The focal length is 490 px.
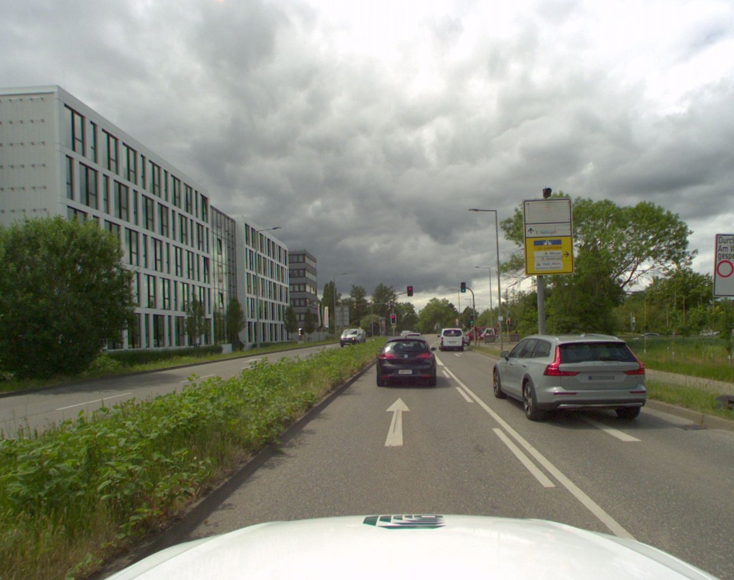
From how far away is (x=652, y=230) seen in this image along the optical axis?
3477 centimetres

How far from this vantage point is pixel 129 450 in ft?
13.9

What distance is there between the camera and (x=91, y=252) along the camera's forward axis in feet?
59.8

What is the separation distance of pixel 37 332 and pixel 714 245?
1923cm

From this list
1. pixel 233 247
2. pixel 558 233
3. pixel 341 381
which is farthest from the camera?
pixel 233 247

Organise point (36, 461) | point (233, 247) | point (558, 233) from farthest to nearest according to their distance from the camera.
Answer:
1. point (233, 247)
2. point (558, 233)
3. point (36, 461)

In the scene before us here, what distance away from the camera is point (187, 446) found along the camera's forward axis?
4.97 m

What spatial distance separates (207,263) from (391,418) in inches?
2136

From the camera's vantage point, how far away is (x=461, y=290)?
4581 centimetres

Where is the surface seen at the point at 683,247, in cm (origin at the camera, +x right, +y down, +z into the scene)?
(2473, -326, 3681)

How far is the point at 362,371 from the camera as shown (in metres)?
17.9

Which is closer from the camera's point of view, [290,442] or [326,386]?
[290,442]

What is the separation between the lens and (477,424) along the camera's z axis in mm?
7712

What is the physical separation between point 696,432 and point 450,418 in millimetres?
3722

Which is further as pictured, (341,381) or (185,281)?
(185,281)

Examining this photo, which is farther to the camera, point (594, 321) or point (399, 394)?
point (594, 321)

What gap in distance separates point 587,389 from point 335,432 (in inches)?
153

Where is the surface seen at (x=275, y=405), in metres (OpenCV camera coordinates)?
(-1.39, 1.78, 7.55)

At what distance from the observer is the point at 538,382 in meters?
7.69

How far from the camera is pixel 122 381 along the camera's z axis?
18.5 meters

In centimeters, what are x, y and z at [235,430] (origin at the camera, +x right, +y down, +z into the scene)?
(-161, 173, 605)

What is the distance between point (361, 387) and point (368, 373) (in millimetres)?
4740

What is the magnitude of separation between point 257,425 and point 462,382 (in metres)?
9.58
